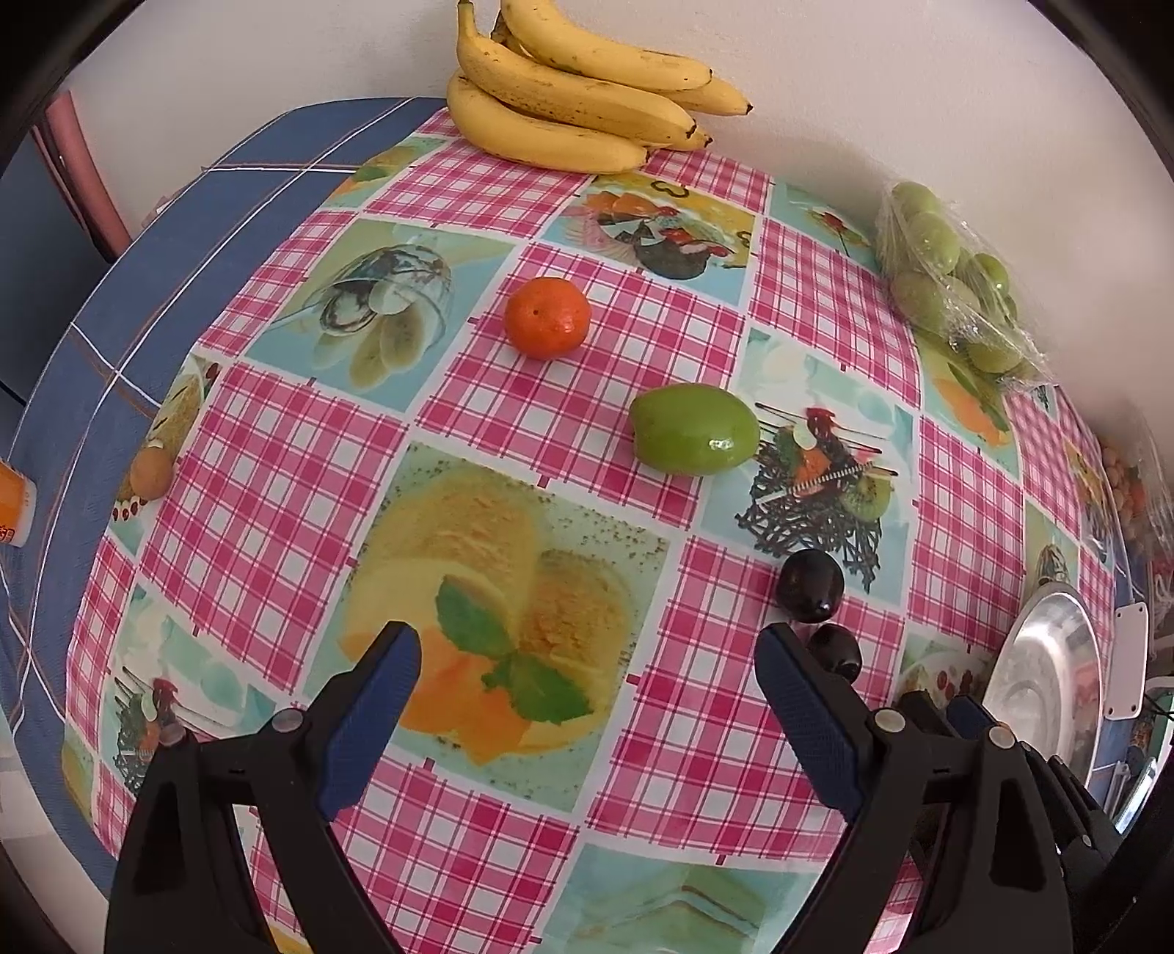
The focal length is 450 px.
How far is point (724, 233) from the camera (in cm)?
24.3
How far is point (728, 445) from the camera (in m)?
0.164
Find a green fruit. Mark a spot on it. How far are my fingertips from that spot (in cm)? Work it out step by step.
Where the fingertips would meet: pixel (584, 622), depth ≈ 13.1 cm
Green fruit: pixel (690, 428), depth ≈ 15.9 cm
Ahead = object depth − fingertip depth = 15.9 − 13.1 = 2.8 cm
Right of the fingertips ≈ 3.9 cm
Down from the fingertips ≈ -6.2 cm
Total distance = √(ahead² + right² + down²) = √(2.8² + 3.9² + (-6.2)²) = 7.8 cm
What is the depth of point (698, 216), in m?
0.248
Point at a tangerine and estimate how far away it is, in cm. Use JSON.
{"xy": [548, 312], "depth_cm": 17.3}
